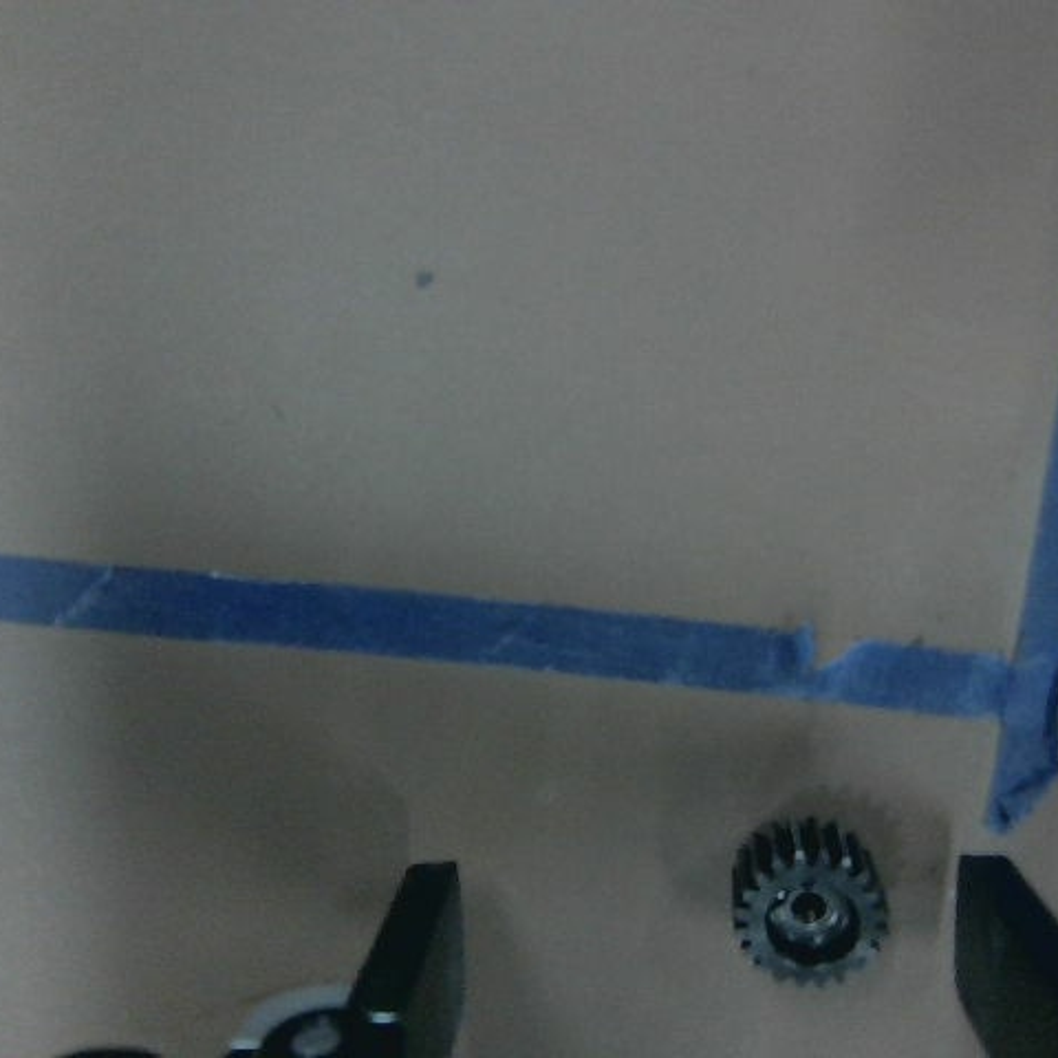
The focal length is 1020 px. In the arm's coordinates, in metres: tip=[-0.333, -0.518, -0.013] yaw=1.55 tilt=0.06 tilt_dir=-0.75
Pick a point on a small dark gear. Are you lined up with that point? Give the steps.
Small dark gear: pixel (807, 893)
Going straight down, the gripper lands at: (704, 899)
Error right in the image ≈ 0.015 m
Error up in the image ≈ 0.007 m
Image right, in the arm's axes = (cos(yaw), sin(yaw)) = (cos(1.55), sin(1.55)) = (0.021, 1.000)
Image up, in the arm's axes = (-sin(yaw), cos(yaw)) = (-1.000, 0.021)
Move = error right · image right + error up · image up = 0.015 · (0.021, 1.000) + 0.007 · (-1.000, 0.021) = (-0.007, 0.015) m
Target = tip + move = (-0.333, -0.518) + (-0.007, 0.015) = (-0.340, -0.503) m
Length of the move = √((-0.007)² + 0.015²) = 0.017 m
Lined up (within 0.02 m)? 0.017 < 0.02, so yes
